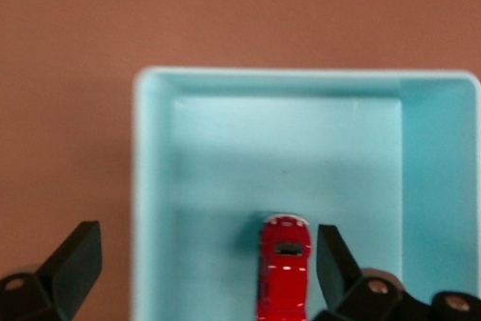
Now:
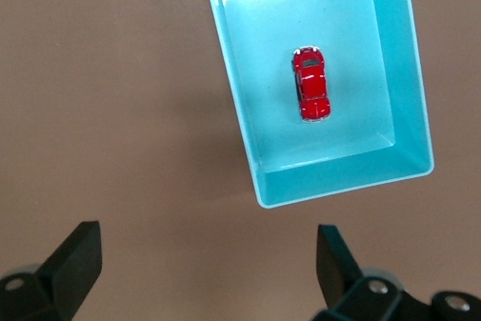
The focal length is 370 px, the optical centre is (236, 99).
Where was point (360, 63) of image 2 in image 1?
[365, 258]
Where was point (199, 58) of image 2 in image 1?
[115, 190]
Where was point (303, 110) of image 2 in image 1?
[260, 318]
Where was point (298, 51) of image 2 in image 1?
[273, 220]
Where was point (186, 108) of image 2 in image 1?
hidden
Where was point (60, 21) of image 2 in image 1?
out of view
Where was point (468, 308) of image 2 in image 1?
on the gripper
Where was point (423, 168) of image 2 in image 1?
out of view
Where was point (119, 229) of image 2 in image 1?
out of view
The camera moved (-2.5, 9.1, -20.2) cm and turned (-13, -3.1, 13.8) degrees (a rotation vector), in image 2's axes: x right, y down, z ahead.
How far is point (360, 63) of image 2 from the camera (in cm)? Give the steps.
Match in image 1: (365, 258)
Lens distortion: small
Without the rotation = (365, 258) rotated by (13, 3.1, -13.8) degrees = (403, 134)
Shift in y = 134 - 63 = 71 px
Pixels from centre = 134 - 99 = 35 px
Depth = (focal length * move down - pixels from centre * move ahead) / shift = (370 * 9.1 - 35 * (-20.2)) / 71 = (3367 - (-707)) / 71 = 4074 / 71 = 57.4 cm
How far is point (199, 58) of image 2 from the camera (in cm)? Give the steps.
Match in image 1: (115, 190)
Lens distortion: small
Without the rotation = (115, 190) rotated by (13, 3.1, -13.8) degrees = (155, 127)
Shift in y = 127 - 58 = 69 px
Pixels from centre = 127 - 99 = 28 px
Depth = (focal length * move down - pixels from centre * move ahead) / shift = (370 * 9.1 - 28 * (-20.2)) / 69 = (3367 - (-565.6)) / 69 = 3932.6 / 69 = 57.0 cm
